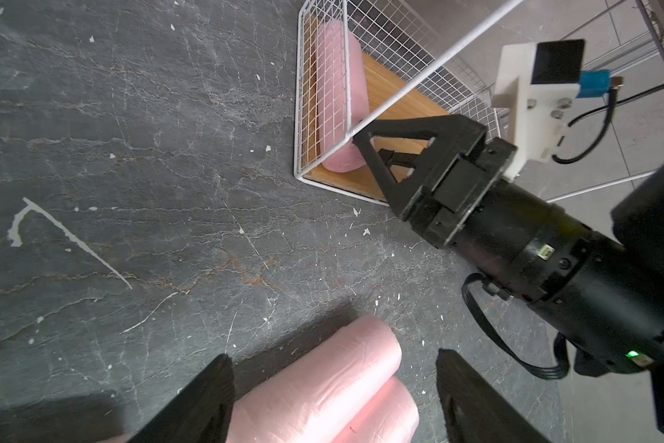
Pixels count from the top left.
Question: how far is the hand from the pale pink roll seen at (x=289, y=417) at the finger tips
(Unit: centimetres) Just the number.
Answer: 9.0

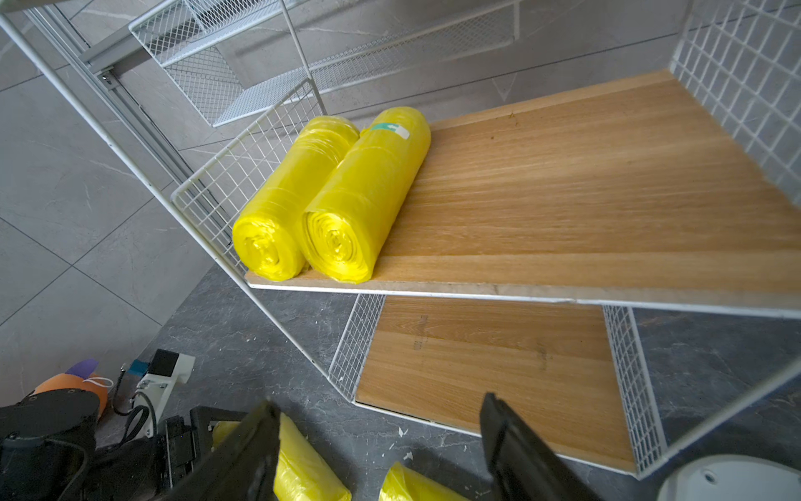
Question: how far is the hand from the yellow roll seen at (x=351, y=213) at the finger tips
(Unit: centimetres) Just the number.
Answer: 8.6

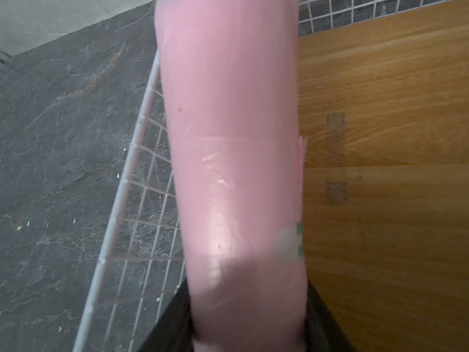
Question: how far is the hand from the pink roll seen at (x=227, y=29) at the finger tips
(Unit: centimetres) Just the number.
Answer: 8.8

